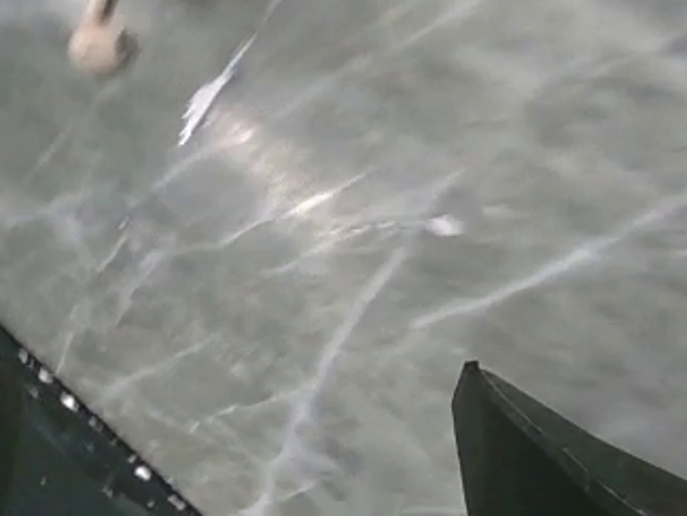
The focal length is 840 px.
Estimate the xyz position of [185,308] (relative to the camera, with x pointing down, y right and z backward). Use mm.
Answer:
(17, -54, -283)

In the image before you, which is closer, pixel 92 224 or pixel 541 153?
pixel 541 153

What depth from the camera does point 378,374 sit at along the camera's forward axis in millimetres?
267

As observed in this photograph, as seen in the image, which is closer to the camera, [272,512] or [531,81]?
[531,81]

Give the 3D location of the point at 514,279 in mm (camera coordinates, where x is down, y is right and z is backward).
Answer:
(6, 50, -253)

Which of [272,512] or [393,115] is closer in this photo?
[393,115]

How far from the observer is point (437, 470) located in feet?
0.874

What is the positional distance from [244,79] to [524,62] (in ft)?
0.281

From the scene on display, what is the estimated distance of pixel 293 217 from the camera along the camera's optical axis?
26.8cm

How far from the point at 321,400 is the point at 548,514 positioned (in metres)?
0.176

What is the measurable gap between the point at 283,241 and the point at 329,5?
0.074 meters

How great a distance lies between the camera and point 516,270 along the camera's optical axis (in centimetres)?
25.2

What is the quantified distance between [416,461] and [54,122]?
16.9 centimetres

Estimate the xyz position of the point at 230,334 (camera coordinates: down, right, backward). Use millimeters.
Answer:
(26, -38, -279)

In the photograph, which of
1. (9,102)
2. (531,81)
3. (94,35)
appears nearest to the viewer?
(531,81)

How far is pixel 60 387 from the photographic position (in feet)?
0.986

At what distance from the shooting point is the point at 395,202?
259 millimetres

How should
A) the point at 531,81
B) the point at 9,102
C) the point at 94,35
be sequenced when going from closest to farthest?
the point at 531,81
the point at 94,35
the point at 9,102

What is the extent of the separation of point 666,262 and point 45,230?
204 mm

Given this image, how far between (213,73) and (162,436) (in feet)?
0.418

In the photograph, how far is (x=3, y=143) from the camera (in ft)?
0.962

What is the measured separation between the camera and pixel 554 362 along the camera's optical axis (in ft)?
0.829

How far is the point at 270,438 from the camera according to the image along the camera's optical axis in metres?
0.281
